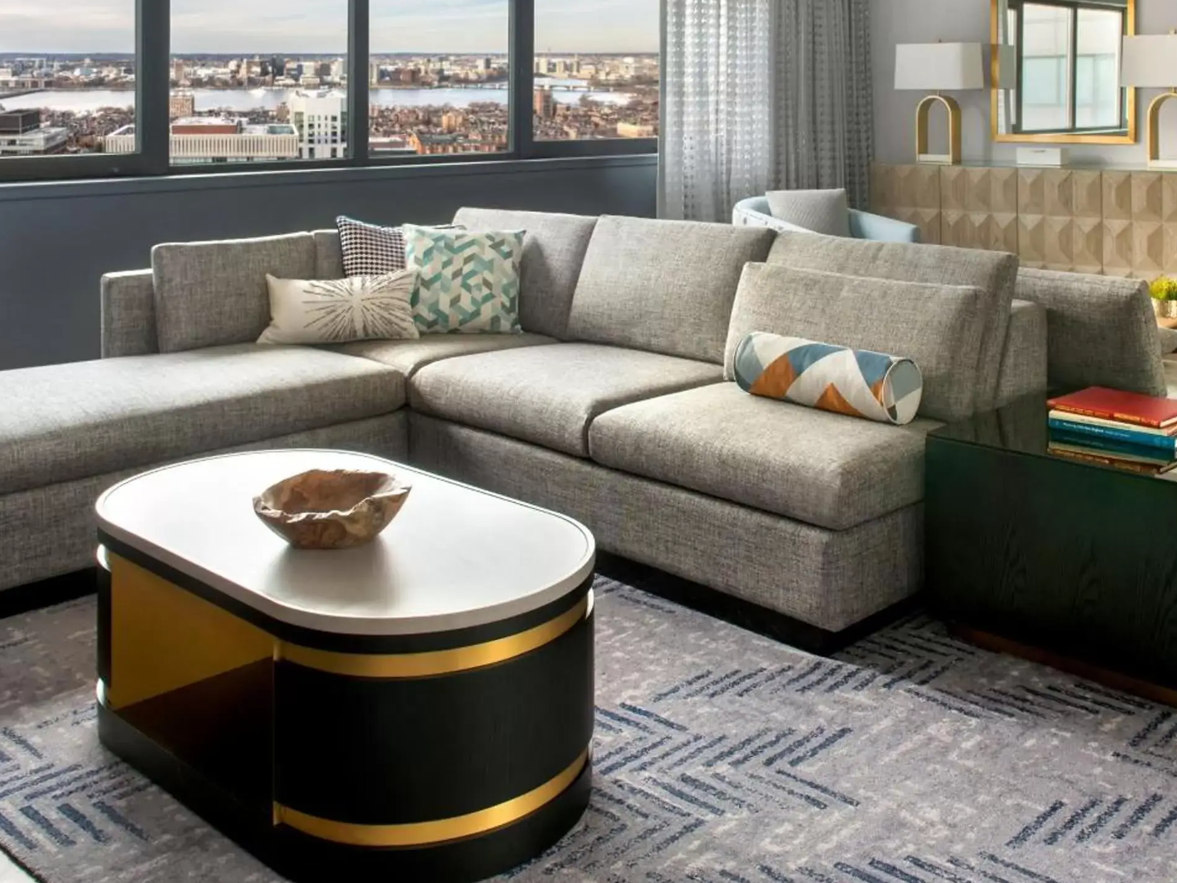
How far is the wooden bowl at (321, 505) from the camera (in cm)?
250.2
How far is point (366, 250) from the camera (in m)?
4.516
